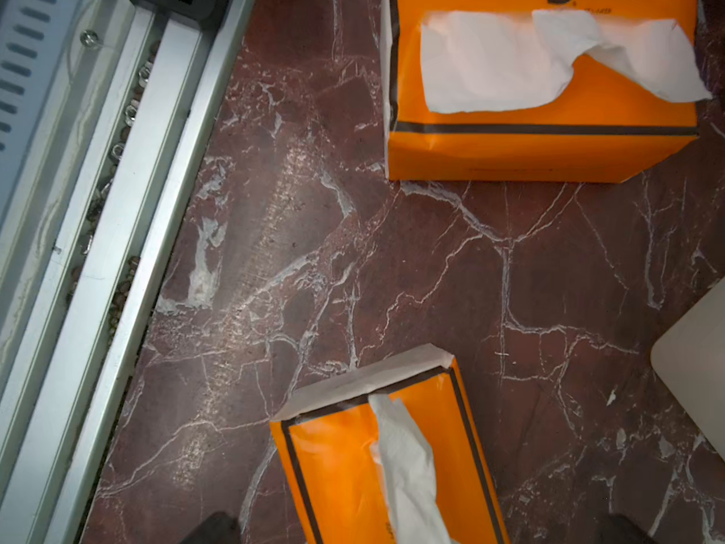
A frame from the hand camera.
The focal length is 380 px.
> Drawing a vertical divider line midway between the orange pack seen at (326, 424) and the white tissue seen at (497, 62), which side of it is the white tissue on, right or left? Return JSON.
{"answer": "right"}
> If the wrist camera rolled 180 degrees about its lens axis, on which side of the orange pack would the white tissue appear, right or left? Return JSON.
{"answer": "left"}
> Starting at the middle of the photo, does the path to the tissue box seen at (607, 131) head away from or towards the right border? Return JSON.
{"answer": "towards"}
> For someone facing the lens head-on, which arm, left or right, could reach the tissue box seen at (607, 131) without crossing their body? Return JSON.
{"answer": "left"}
